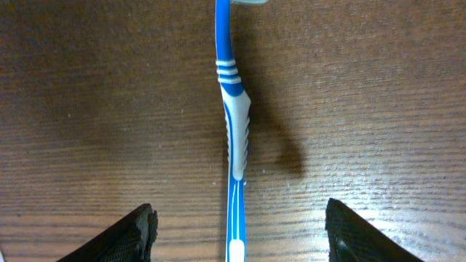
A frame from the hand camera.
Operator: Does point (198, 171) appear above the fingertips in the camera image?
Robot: yes
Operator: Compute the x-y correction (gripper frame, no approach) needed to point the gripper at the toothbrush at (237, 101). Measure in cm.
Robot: right 0.3, up 4.0
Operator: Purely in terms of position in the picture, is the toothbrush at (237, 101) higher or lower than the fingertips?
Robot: higher
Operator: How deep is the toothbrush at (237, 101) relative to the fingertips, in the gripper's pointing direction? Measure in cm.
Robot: 2.5
